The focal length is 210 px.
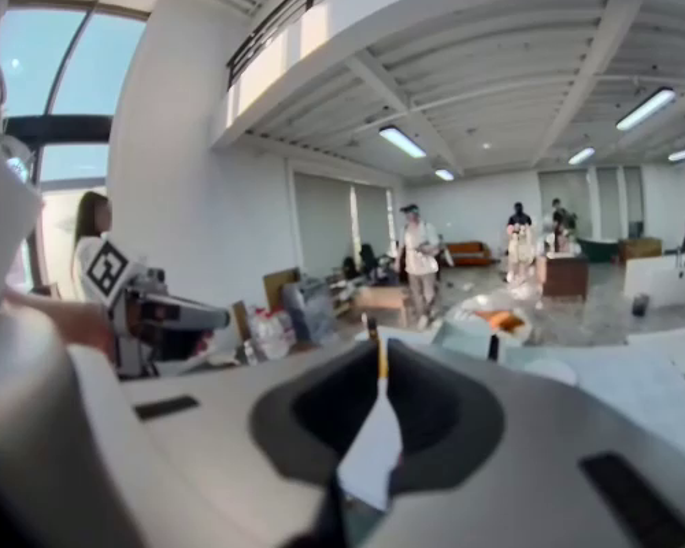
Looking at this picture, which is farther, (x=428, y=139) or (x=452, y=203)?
(x=452, y=203)

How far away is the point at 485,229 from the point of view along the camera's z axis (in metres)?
4.567

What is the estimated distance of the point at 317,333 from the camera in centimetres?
304.9

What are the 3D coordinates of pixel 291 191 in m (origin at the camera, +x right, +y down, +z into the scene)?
(-0.854, -1.294, 3.130)

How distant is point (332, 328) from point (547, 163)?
6.155 meters

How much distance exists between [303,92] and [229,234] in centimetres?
190.6

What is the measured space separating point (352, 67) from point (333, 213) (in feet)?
10.061

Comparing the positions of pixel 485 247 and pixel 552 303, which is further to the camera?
pixel 485 247

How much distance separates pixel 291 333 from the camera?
2.655 metres

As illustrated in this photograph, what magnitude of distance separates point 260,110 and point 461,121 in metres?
2.633

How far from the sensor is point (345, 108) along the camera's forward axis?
77.09 inches

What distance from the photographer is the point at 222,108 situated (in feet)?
5.873

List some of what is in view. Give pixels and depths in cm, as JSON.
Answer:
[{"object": "pan", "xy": [466, 337], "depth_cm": 58.7}]

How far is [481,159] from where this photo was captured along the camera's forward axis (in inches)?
142.10

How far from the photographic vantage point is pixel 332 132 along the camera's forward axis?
2591mm

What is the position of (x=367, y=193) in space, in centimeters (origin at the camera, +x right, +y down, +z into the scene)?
(60.9, -203.2, 492.9)

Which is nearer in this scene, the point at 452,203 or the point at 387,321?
the point at 387,321

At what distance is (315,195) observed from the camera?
3716 millimetres
